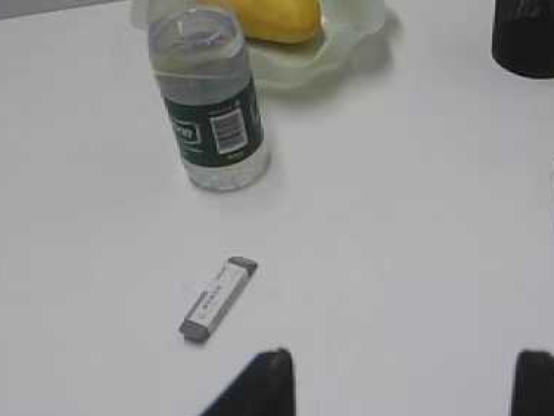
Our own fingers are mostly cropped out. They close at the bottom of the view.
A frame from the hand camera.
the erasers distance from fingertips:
32.7cm
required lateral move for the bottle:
left
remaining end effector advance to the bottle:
33.9cm
